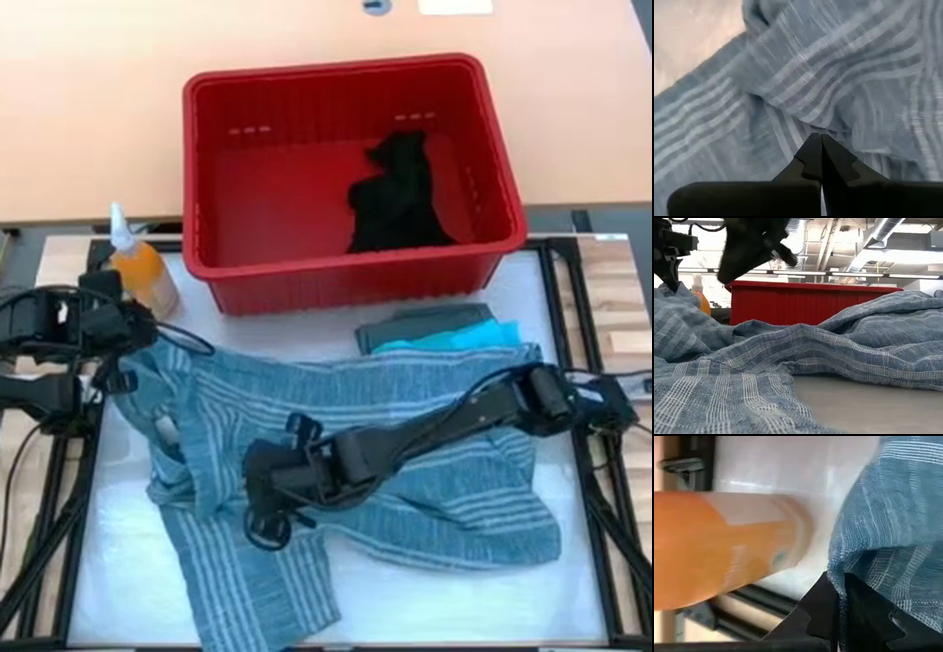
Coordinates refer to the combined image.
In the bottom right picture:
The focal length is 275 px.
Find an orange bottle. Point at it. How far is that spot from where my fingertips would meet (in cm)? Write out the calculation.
Where the fingertips would meet: pixel (838, 586), depth: about 11.0 cm
Orange bottle: pixel (684, 549), depth: about 16.8 cm
Forward = object depth - fingertip depth = 16.8 - 11.0 = 5.8 cm
Right of the fingertips: about -8.9 cm
Down from the fingertips: about -1.3 cm
Distance = sqrt(forward^2 + right^2 + down^2) = sqrt(5.8^2 + (-8.9)^2 + (-1.3)^2) = 10.7 cm
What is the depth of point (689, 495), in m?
0.198
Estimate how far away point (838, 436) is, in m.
0.263
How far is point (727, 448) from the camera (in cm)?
33.2
